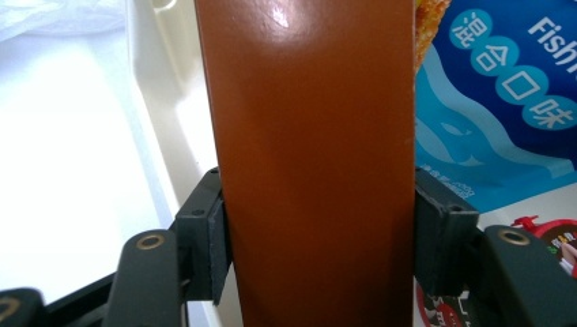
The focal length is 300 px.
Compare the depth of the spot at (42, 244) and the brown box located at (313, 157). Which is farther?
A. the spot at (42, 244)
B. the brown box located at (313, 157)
A
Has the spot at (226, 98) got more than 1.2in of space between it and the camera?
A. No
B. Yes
B
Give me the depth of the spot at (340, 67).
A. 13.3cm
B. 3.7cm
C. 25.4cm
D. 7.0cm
D
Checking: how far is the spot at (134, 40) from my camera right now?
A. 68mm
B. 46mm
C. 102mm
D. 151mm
D
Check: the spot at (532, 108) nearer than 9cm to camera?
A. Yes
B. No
B
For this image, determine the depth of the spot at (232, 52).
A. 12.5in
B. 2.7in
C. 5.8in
B
